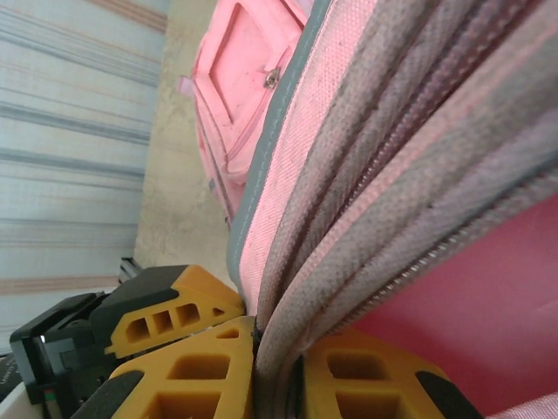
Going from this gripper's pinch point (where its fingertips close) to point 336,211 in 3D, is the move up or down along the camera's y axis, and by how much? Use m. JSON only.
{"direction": "up", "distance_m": 0.033}

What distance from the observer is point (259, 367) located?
7.0 centimetres

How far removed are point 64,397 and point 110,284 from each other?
1.976 feet

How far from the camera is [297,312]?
0.203ft

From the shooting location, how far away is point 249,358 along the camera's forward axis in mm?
68

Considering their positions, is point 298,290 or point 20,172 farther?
point 20,172

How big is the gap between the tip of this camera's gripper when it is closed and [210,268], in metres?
0.355

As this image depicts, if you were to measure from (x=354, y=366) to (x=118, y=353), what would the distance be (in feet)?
0.409

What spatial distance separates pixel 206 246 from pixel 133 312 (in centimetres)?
29.4

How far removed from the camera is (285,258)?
2.70 inches

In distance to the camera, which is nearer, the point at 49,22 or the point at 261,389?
the point at 261,389

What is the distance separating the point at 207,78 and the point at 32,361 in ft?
0.789

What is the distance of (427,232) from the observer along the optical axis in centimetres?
5.2

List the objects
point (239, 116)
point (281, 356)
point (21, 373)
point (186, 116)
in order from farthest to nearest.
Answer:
point (186, 116)
point (239, 116)
point (21, 373)
point (281, 356)

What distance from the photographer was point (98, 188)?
0.651 m

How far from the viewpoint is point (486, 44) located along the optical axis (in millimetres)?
48

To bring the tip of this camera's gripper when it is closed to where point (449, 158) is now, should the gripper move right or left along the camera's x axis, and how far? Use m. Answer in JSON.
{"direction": "right", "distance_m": 0.024}

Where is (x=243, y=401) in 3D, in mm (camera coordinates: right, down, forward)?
(-5, 31, 55)

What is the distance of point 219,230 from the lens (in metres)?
0.426

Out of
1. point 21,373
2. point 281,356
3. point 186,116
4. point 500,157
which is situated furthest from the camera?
point 186,116

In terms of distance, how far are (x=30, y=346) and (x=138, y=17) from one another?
65.2cm

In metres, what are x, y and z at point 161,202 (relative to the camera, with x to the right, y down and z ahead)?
(-0.192, -0.007, 0.571)

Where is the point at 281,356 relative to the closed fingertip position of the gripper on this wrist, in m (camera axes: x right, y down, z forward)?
(0.000, -0.005, -0.027)

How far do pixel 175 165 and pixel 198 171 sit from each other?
0.079 m

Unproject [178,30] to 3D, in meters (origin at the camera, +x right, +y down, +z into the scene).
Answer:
(-0.165, -0.296, 0.570)

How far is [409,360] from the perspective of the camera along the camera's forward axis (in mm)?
67

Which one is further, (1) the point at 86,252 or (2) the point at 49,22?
(1) the point at 86,252
